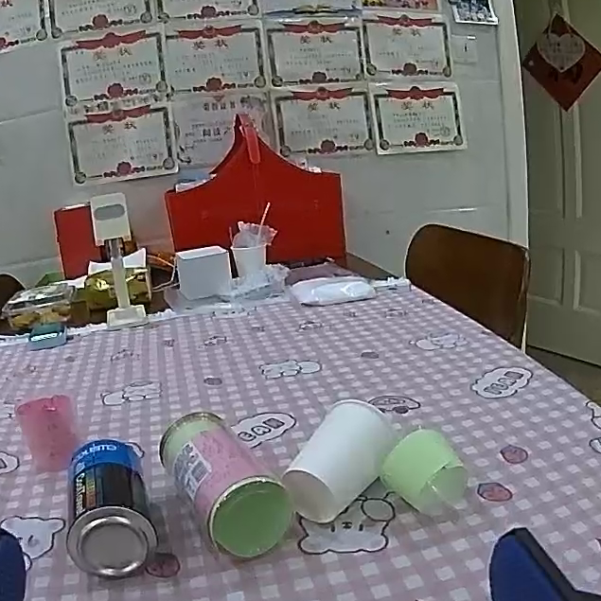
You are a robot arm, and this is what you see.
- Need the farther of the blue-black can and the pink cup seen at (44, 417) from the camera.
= pink cup
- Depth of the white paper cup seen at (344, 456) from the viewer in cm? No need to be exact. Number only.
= 44
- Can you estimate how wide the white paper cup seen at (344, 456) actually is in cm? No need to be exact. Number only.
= 6
